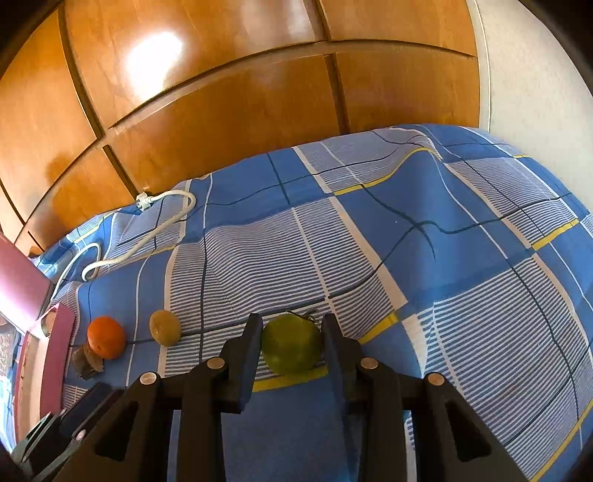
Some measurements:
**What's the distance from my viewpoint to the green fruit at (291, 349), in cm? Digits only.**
10.1

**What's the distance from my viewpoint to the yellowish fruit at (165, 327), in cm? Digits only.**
14.0

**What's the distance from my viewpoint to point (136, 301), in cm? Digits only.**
18.3

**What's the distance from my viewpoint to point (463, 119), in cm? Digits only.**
32.8

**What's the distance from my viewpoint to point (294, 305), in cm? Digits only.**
15.0

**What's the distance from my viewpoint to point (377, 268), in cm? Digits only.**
15.2

